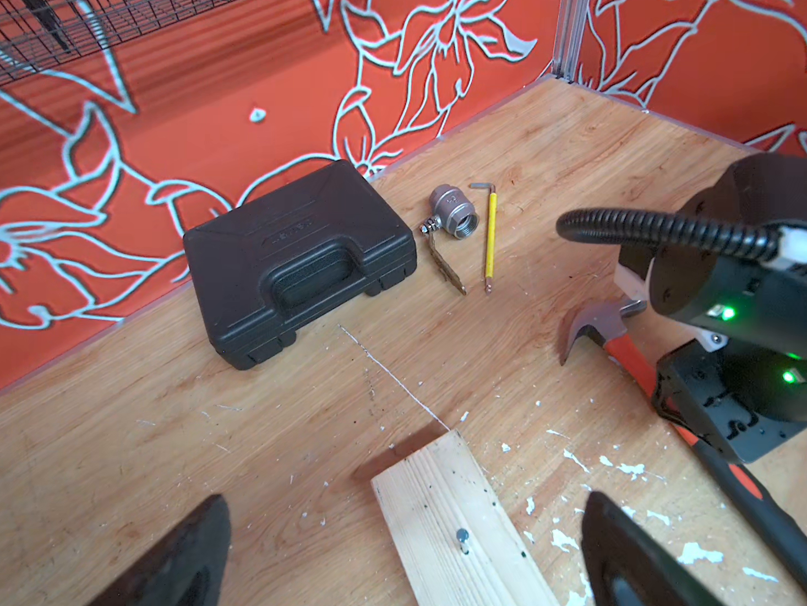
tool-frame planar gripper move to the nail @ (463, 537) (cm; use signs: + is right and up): [4, -14]
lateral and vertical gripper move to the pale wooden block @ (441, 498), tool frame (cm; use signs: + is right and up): [3, -16]
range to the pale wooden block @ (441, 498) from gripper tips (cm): 20
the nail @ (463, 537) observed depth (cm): 24
